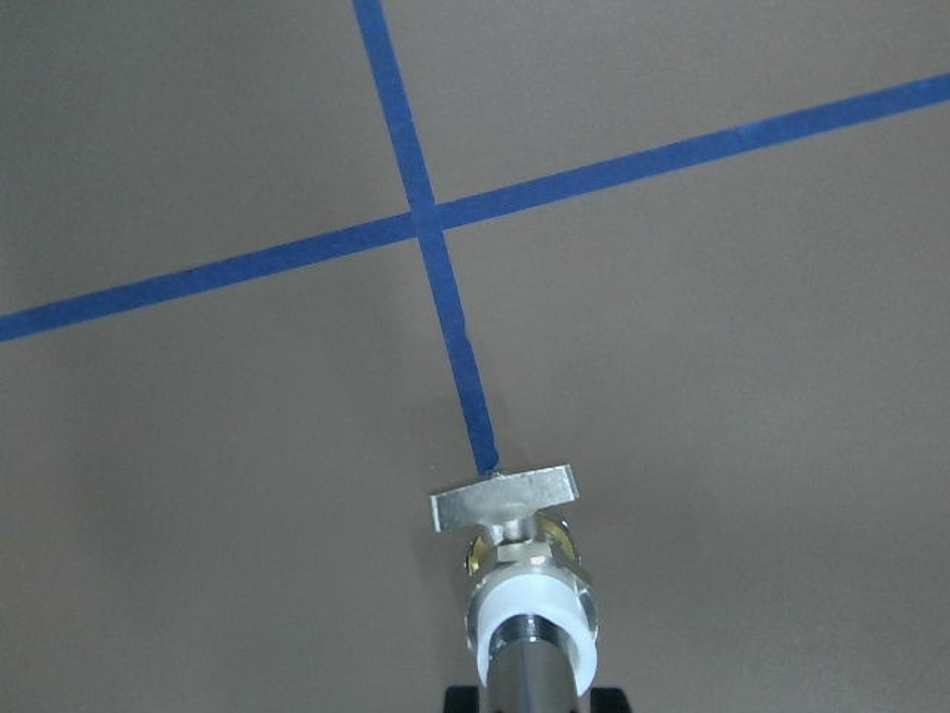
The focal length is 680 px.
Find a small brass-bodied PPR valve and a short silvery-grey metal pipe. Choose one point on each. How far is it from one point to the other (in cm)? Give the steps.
Small brass-bodied PPR valve: pixel (520, 562), depth ≈ 20.4 cm
Short silvery-grey metal pipe: pixel (535, 675), depth ≈ 16.1 cm
Gap in the image plane ≈ 1.3 cm
Depth gap = 20.4 - 16.1 = 4.3 cm
Distance = sqrt(gap in the image plane^2 + depth gap^2) = sqrt(1.3^2 + 4.3^2) = 4.5 cm
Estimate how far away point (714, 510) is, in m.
0.279
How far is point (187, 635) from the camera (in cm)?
29.2
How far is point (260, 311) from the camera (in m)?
0.271
